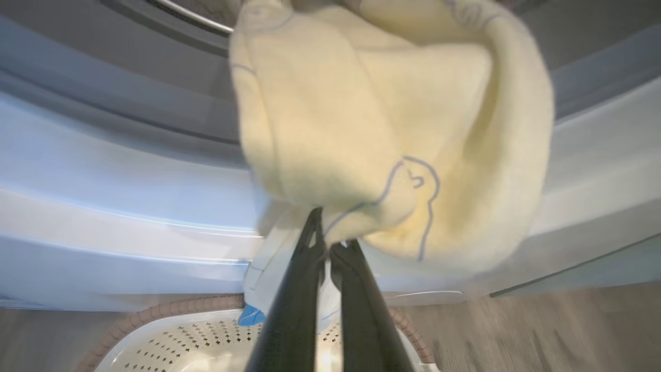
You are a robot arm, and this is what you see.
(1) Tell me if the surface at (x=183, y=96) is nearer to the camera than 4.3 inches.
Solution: yes
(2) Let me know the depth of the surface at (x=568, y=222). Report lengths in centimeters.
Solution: 13.3 centimeters
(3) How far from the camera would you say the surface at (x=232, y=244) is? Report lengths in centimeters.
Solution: 15.3 centimeters
